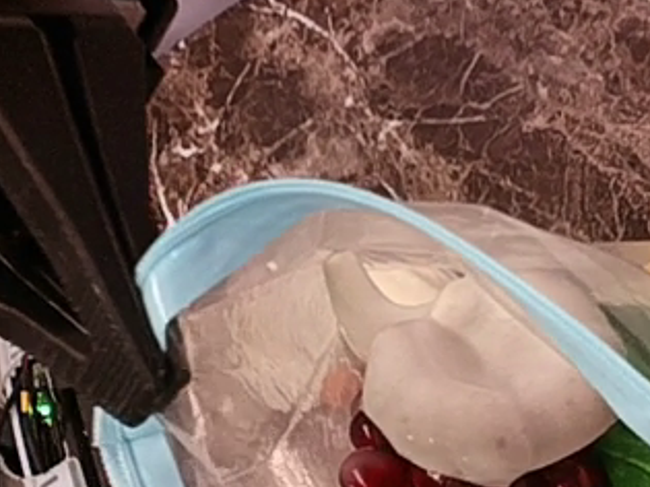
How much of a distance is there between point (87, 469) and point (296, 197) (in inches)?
14.03

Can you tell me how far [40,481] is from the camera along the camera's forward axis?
0.430m

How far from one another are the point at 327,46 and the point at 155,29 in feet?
1.162

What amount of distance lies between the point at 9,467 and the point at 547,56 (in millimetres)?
459

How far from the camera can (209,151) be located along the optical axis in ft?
1.680

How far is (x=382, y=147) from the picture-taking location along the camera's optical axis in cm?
44.9

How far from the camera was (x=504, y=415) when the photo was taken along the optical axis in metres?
0.166

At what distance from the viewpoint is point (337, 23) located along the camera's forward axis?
1.730 ft

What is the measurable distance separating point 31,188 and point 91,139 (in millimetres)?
17

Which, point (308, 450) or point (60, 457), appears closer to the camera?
point (308, 450)

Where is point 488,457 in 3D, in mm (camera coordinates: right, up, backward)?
(39, -53, -165)

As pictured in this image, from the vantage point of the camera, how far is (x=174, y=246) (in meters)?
0.127

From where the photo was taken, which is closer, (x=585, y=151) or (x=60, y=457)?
(x=585, y=151)

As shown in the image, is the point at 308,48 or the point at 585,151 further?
the point at 308,48

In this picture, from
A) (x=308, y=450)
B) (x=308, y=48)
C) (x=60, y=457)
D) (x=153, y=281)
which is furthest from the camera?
(x=308, y=48)

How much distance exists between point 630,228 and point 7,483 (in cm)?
43.3

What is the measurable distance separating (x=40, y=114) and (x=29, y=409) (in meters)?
0.398

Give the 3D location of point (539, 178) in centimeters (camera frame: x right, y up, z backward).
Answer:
(12.3, 3.8, -39.3)

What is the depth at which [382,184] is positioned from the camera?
0.435 metres

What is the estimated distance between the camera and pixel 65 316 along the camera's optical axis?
138mm

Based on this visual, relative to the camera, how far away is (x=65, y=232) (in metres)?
0.120

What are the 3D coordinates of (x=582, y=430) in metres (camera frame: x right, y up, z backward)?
(0.065, -0.047, -0.166)

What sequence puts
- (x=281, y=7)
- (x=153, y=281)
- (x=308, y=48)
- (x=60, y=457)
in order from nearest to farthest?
(x=153, y=281)
(x=60, y=457)
(x=308, y=48)
(x=281, y=7)
